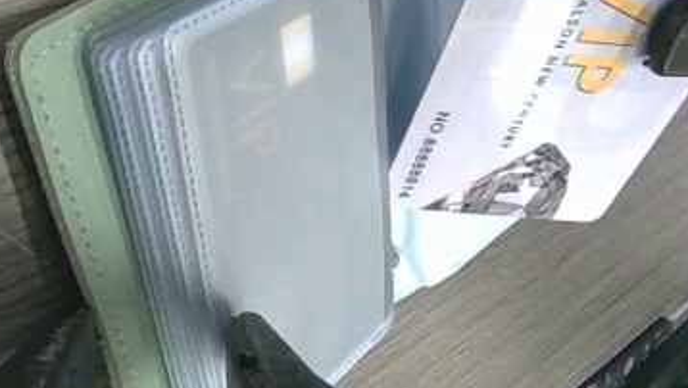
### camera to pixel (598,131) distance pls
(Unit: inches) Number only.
7.3

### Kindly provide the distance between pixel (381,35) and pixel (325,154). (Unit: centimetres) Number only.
2.7

